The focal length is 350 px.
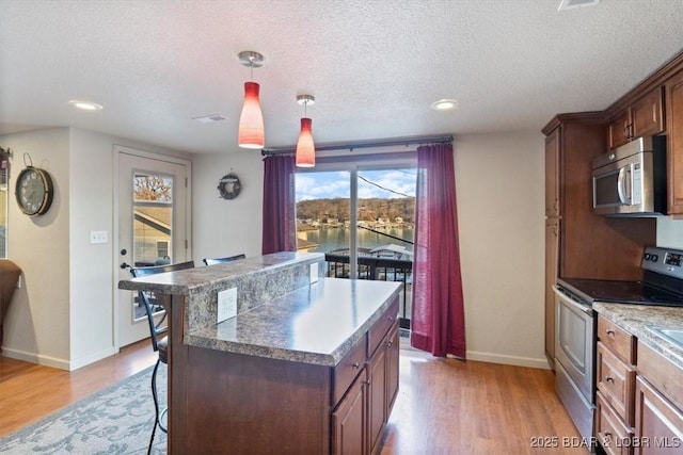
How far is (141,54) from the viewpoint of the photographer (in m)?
1.80

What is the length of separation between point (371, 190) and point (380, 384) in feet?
7.67

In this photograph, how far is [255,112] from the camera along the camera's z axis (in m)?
1.64

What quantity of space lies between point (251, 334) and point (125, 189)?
3138 mm

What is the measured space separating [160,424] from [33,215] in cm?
251

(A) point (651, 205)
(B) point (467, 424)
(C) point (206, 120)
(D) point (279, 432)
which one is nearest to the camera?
(D) point (279, 432)

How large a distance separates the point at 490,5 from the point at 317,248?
3201 millimetres

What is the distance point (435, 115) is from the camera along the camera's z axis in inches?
111

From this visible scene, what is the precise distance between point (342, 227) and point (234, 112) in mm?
1799

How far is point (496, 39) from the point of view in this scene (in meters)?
1.65

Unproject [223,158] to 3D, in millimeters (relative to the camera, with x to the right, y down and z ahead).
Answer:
(-1492, -878, 4477)

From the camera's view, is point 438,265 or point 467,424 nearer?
point 467,424

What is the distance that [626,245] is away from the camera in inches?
105

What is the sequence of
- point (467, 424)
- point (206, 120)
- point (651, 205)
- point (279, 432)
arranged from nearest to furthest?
point (279, 432) < point (651, 205) < point (467, 424) < point (206, 120)

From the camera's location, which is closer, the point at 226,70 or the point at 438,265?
the point at 226,70

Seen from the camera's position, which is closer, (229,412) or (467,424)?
(229,412)

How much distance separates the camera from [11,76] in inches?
81.1

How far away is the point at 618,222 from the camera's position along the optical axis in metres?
2.68

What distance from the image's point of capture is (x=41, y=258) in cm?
334

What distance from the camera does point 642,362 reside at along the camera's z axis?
5.27ft

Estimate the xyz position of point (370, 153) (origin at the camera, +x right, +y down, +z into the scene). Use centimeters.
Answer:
(32, -79, 381)

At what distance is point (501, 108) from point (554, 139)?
26.9 inches

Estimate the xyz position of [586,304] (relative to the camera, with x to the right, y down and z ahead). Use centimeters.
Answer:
(148, 47, 214)
